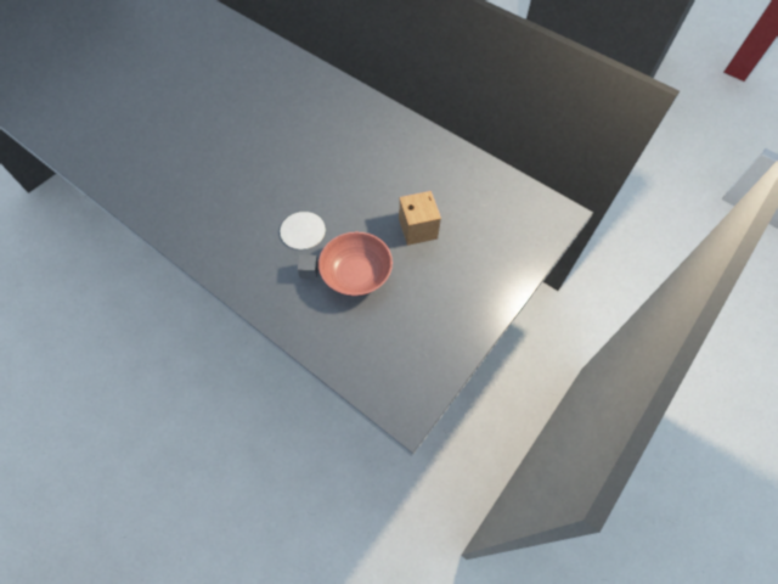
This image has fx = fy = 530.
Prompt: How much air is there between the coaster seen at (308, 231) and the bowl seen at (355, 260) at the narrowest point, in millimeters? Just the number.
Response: 52

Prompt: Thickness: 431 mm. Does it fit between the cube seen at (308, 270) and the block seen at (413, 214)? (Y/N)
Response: N

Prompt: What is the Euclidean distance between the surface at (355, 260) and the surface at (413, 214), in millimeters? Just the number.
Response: 162

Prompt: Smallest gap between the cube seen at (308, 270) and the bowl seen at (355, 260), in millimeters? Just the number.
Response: 10

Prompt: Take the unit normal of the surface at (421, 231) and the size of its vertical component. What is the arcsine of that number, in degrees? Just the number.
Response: 0

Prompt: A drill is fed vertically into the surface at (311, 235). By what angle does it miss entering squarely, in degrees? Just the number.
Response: 0

